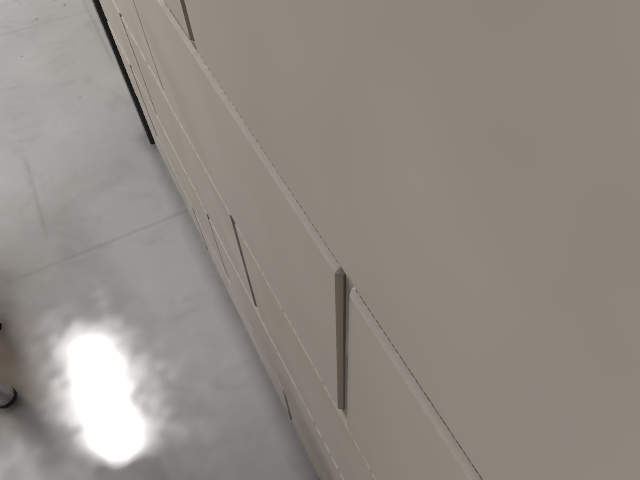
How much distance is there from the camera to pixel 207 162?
0.512 meters

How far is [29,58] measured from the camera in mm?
1686

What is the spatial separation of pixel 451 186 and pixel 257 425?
0.930 meters

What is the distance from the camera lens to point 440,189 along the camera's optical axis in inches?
4.78

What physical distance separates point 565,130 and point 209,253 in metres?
1.144

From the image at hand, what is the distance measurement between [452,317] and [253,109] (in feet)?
0.511

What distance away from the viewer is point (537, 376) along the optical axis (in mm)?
116

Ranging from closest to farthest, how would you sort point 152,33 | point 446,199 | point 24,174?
point 446,199
point 152,33
point 24,174

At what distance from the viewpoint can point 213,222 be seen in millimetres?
743

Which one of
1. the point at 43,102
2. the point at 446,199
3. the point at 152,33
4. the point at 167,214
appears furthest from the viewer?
the point at 43,102

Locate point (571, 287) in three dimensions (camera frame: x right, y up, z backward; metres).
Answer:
(0.045, -0.009, -0.093)

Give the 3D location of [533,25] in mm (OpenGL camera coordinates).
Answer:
(32, 32, -77)

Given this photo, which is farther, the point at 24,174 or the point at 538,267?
the point at 24,174

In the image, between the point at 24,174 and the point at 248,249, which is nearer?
the point at 248,249

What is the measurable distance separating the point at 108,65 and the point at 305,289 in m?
1.596

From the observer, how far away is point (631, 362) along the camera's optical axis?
87 millimetres

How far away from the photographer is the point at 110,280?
1165mm

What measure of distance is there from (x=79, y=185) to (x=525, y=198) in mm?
1418

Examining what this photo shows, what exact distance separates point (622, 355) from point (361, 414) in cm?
24.7

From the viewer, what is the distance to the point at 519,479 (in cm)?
14.7

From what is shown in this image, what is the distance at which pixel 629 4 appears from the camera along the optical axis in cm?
6.3

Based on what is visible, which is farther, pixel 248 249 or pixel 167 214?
pixel 167 214

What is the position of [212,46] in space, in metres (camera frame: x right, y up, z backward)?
(-0.058, 0.105, -0.280)
